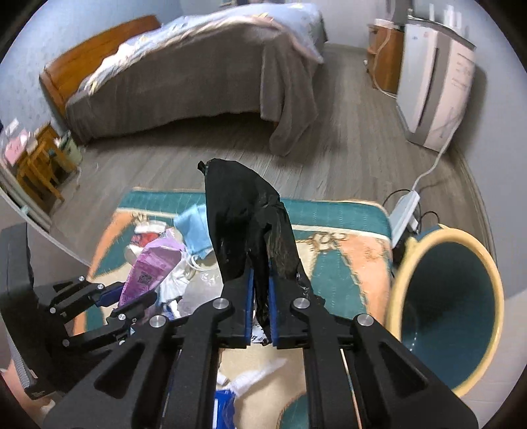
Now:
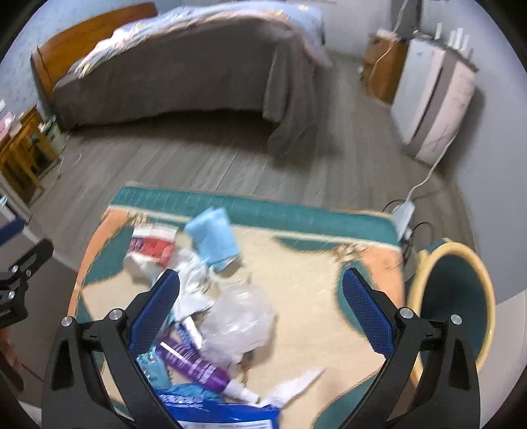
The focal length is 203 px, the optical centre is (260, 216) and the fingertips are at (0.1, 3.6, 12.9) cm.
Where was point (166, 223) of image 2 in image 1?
[162, 220]
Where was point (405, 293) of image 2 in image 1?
[390, 283]
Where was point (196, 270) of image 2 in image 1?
[181, 259]
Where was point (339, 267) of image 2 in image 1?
[315, 256]
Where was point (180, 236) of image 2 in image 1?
[172, 230]
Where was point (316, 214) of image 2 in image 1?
[293, 204]
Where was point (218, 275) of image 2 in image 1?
[202, 263]
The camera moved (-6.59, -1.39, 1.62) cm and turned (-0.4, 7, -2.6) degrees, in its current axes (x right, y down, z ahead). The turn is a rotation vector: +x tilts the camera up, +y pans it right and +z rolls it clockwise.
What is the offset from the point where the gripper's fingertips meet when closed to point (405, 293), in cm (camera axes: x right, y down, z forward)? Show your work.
Same point in image 1: (390, 283)
Lens distortion: too large to triangulate
Depth by eye: about 21.9 cm
Right of the camera: about 20.6 cm
Down from the camera: about 11.0 cm
From the fingertips = (right, down, depth) - fingertips = (20.6, 11.0, 21.9) - (0.1, 3.6, 12.9) = (20.5, 7.4, 9.0) cm
Is that point where the fingertips would close? no
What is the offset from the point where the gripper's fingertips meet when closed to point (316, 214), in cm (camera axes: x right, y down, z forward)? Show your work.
Same point in image 1: (293, 204)
Lens distortion: small
Corrected for the turn = (293, 204) rotated by (0.4, -7, 2.6) degrees = (268, 204)
Disparity in x = 268 - 316 = -48 px
Pixels from centre = 268 - 260 = 8 px
Depth = (focal length * move right - pixels from centre * move ahead) / disparity = (203 * (-6.59) - 8 * 1.62) / (-48) = (-1337.77 - 12.96) / (-48) = -1350.73 / (-48) = 28.1 cm
Right of the camera: about 7.9 cm
Down from the camera: about -0.3 cm
From the fingertips = (right, down, depth) - fingertips = (7.9, -0.3, 28.1) - (0.1, 3.6, 12.9) = (7.8, -3.9, 15.2) cm
Is that point where the fingertips would close? no
